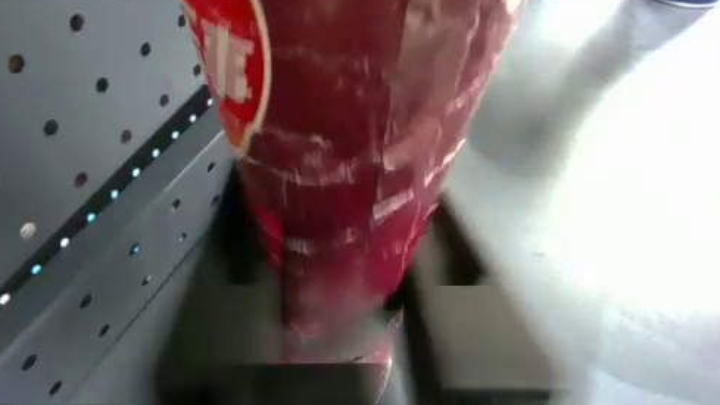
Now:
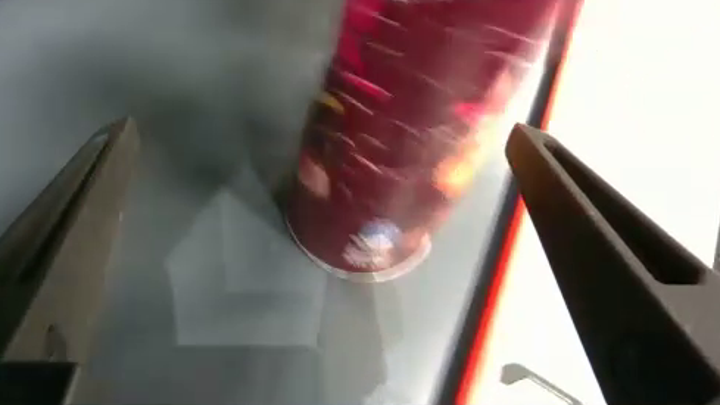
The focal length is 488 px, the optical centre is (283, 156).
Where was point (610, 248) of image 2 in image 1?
on the gripper
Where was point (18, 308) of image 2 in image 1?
on the gripper
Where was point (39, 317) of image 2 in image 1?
on the gripper
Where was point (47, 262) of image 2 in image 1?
on the gripper
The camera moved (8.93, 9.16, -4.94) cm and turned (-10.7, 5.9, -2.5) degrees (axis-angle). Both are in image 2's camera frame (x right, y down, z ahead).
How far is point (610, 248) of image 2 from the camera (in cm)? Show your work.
Same point in image 1: it moves with the camera, so can't triangulate
Estimated depth ≈ 8.4 cm
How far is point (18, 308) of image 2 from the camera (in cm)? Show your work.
Same point in image 1: it moves with the camera, so can't triangulate
Estimated depth ≈ 7.1 cm
